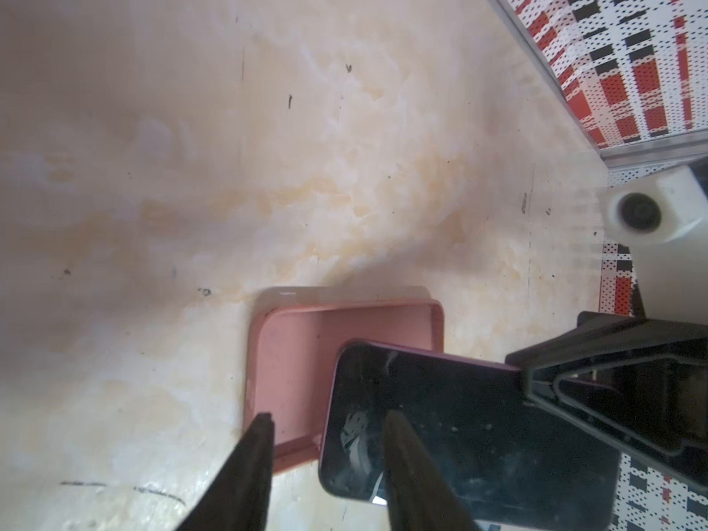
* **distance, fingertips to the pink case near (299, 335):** 6.6 centimetres
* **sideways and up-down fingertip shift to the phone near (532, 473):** 10.0 centimetres to the right, then 6.4 centimetres down
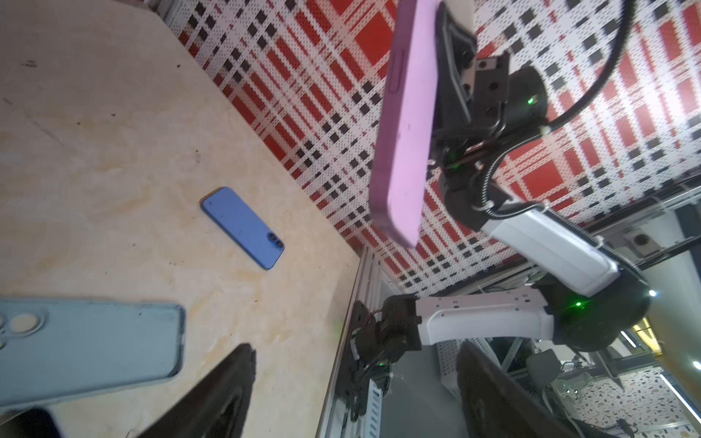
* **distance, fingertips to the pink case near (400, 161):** 7.1 centimetres
